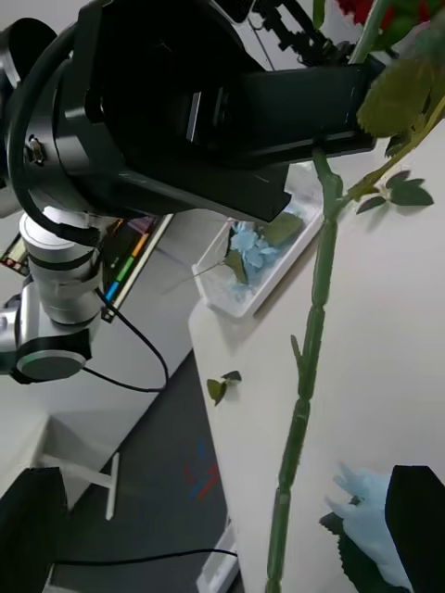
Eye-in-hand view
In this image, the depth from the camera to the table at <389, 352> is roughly 0.485 m.
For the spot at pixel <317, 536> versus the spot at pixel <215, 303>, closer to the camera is the spot at pixel <317, 536>.
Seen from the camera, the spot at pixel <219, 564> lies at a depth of 1.514 m.
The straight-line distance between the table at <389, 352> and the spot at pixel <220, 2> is 0.445 m.
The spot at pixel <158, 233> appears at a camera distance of 2.138 m.
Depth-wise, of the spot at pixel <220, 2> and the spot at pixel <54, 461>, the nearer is the spot at pixel <220, 2>.
